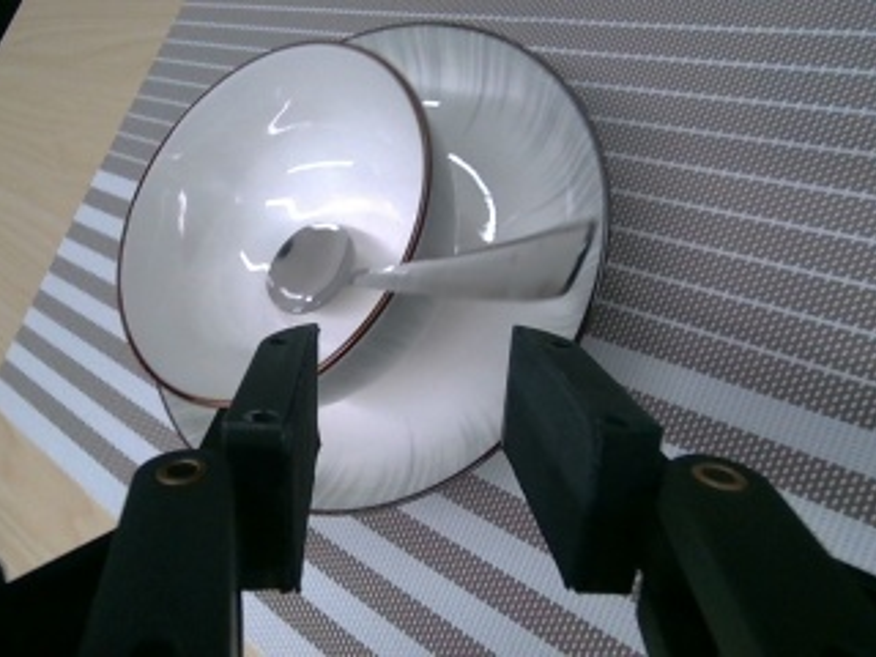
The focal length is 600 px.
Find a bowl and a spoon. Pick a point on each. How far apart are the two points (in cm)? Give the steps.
Bowl: pixel (294, 151), depth ≈ 20.7 cm
Spoon: pixel (310, 258), depth ≈ 20.4 cm
Offset across the image ≈ 3.8 cm
Depth offset = 20.7 - 20.4 = 0.3 cm
Straight-line distance = √(offset across the image² + depth offset²) = √(3.8² + 0.3²) = 3.8 cm
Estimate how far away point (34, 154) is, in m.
0.398
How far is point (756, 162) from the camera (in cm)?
18.3
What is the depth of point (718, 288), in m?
0.178
